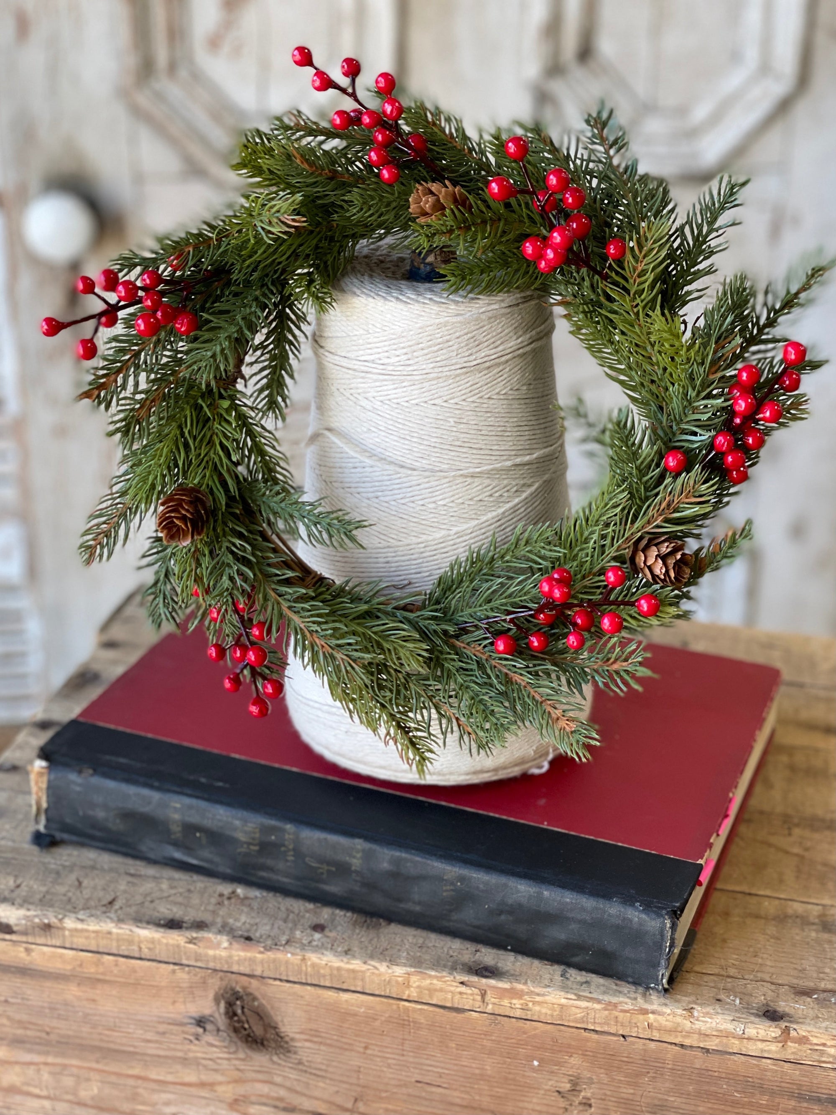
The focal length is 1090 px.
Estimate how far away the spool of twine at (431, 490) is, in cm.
55.5
